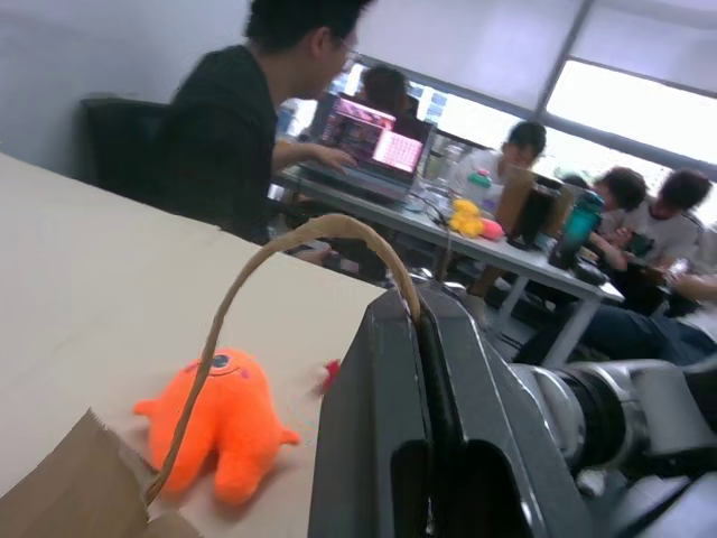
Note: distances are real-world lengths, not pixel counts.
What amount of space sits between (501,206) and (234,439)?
1.129 meters

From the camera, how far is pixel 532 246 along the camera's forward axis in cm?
120.5

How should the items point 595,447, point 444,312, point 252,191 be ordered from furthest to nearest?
point 252,191 > point 595,447 > point 444,312

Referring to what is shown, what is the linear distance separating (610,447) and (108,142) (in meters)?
0.946

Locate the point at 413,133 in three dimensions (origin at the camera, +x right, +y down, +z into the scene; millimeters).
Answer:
(154, -385, 1234)

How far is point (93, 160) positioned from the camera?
0.891 meters

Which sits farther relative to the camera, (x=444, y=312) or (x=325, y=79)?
(x=325, y=79)

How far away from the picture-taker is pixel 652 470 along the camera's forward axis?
28.9 cm

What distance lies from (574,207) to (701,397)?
0.895 metres

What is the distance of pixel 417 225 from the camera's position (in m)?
1.094

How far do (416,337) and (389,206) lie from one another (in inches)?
42.21

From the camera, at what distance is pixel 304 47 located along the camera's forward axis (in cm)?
83.1

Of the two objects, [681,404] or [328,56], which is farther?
[328,56]

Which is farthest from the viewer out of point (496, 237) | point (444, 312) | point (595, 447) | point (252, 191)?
point (496, 237)

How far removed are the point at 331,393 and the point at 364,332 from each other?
1.2 centimetres

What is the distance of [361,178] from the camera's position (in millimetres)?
1173

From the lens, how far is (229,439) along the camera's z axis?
0.873 feet

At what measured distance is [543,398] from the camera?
0.271m

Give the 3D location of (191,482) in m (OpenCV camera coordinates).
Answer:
(-0.100, 0.126, 0.261)

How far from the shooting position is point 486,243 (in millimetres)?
1117

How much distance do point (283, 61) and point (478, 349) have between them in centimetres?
89.1

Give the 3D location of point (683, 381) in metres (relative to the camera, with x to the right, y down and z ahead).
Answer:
(0.219, 0.075, 0.293)

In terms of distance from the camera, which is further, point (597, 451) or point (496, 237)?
point (496, 237)
